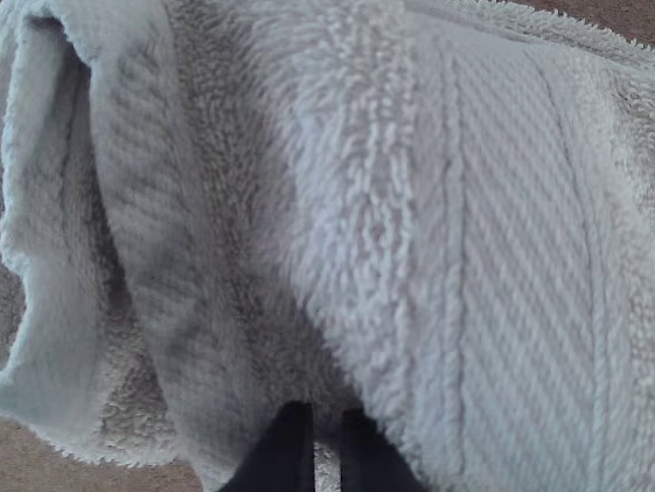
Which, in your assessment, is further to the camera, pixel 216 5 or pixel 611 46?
pixel 611 46

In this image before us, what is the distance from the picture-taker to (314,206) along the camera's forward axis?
0.085 meters

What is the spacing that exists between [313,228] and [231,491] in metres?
0.037

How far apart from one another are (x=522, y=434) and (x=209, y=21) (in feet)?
0.246

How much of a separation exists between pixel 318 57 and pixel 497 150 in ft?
0.090

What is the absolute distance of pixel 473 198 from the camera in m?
0.082

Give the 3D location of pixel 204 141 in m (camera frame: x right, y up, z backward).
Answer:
(-0.018, 0.016, -0.094)

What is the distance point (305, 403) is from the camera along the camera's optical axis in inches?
3.63

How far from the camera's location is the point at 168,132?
3.65 inches

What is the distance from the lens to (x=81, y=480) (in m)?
0.157

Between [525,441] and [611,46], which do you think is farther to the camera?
[611,46]

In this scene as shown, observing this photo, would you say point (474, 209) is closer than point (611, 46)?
Yes

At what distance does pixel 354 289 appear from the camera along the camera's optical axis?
0.083 metres

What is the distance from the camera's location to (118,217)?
0.091 m

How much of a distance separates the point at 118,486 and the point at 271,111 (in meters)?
0.117

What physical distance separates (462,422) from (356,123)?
0.135 ft

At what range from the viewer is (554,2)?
0.127 meters

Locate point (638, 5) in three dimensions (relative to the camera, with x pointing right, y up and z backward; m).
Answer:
(0.072, 0.058, -0.124)

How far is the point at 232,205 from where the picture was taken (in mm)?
93

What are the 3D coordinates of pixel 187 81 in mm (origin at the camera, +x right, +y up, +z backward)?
(-21, 25, -94)
